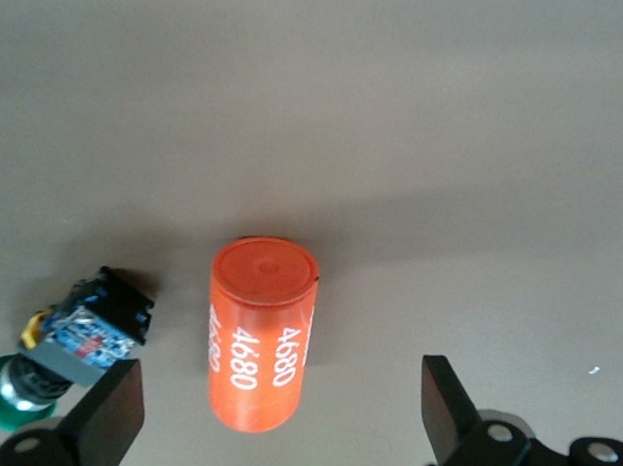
TCP aim correction toward the orange cylinder near (263, 280)	left: 1.1 cm, up: 2.1 cm
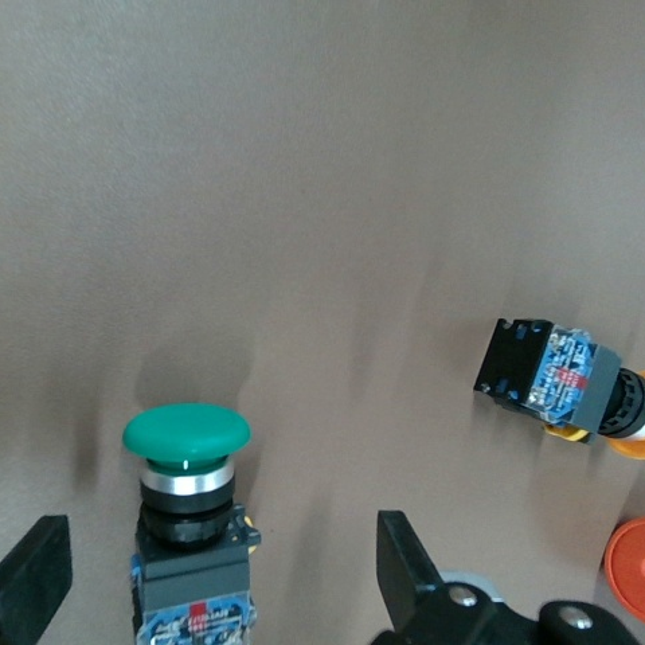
TCP aim correction toward the green button near (182, 433)	left: 1.2 cm, up: 3.3 cm
